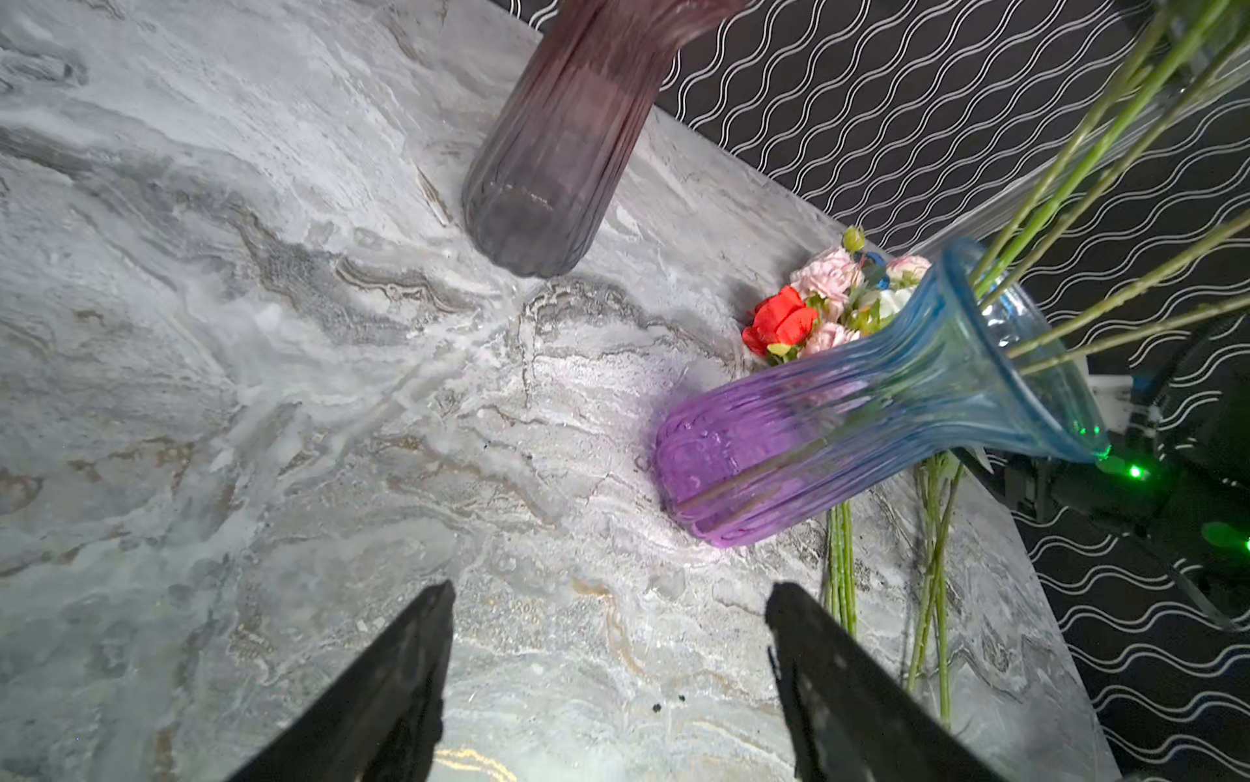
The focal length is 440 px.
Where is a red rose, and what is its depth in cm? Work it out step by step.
Position in the image: (783, 316)
Edge pixels: (759, 305), (796, 343)
Size in pixels = sqrt((796 - 759)^2 + (343 - 305)^2) = 53 px
True size: about 5.2 cm
Distance from the camera = focal length * true size / size in pixels = 440 * 5.2 / 53 = 43.2 cm
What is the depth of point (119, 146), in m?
0.239
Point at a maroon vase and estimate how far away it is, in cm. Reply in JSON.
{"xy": [544, 174], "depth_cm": 27.6}
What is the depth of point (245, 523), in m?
0.200
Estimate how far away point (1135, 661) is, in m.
0.531
